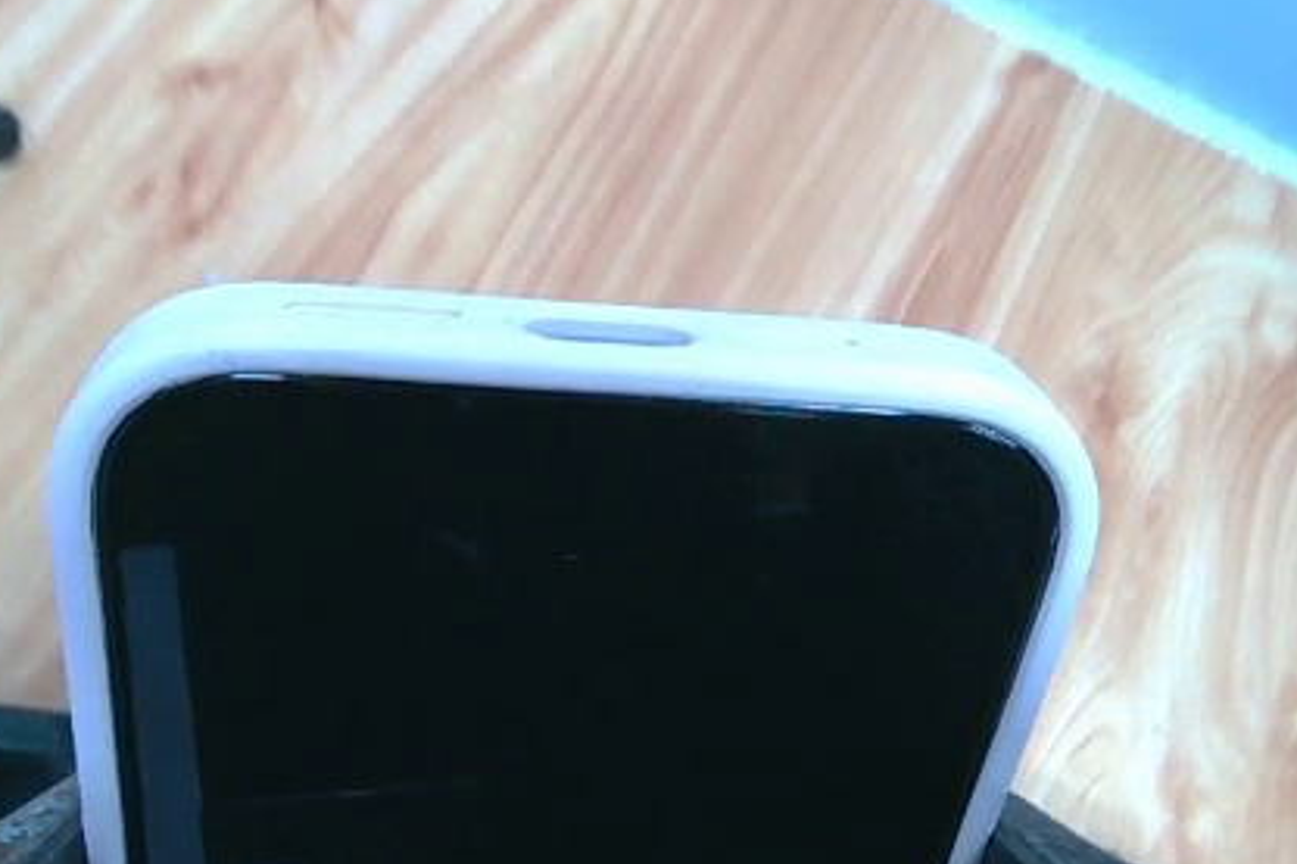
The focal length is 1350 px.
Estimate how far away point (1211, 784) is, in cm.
30.8
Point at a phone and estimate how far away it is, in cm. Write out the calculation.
Location: (581, 790)
Edges: (82, 815), (999, 815)
Apparent size = 999 − 82 = 917 px
True size ≈ 7.3 cm
Distance from the camera = focal length × true size ÷ apparent size = 1350 × 7.3 ÷ 917 = 10.7 cm
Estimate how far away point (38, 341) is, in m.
0.299
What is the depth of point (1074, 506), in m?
0.095
